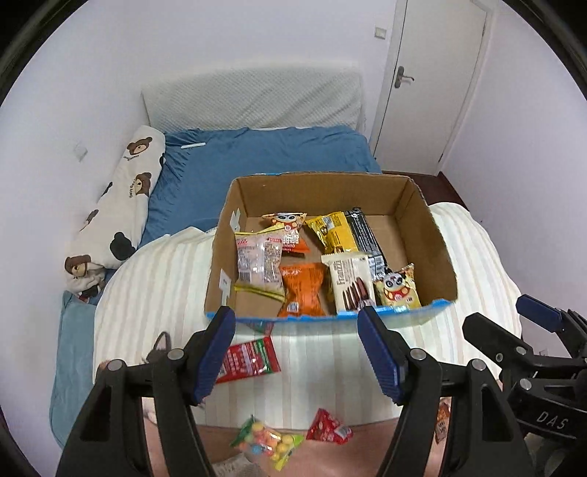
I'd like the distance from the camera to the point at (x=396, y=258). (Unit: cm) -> 37.2 centimeters
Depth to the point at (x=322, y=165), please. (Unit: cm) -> 107.2 centimeters
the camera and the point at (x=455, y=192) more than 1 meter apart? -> Yes
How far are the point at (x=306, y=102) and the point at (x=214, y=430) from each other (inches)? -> 61.6 inches
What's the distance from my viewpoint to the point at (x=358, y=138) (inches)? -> 48.7 inches
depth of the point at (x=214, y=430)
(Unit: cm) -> 23.4 centimeters
